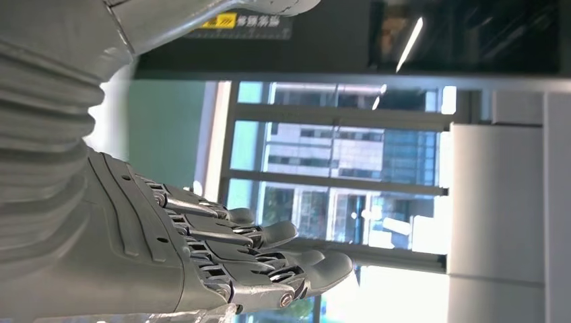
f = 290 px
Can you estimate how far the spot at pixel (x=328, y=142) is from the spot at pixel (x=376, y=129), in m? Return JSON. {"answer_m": 0.40}
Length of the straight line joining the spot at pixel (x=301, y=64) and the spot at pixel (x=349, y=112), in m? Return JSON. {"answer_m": 2.01}
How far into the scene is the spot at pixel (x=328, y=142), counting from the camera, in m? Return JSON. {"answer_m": 2.37}
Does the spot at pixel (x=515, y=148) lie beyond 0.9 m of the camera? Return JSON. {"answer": true}
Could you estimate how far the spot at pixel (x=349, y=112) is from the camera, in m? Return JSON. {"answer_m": 2.33}
